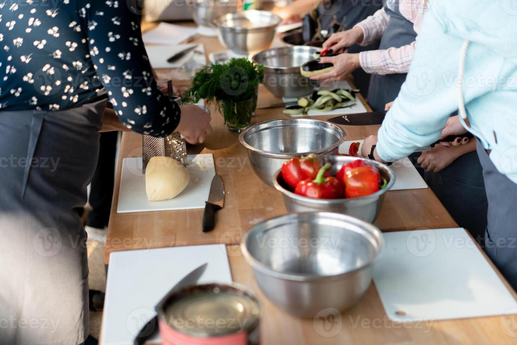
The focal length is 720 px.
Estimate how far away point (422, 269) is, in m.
1.315
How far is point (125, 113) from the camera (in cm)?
139.6
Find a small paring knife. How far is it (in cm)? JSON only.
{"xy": [213, 203], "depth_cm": 149.9}
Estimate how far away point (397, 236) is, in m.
1.405
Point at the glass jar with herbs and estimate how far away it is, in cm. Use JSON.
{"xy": [229, 90], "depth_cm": 181.6}
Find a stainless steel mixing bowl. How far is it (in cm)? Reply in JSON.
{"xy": [313, 259], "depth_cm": 126.3}
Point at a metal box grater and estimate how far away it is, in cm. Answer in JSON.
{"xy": [166, 142], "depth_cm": 160.1}
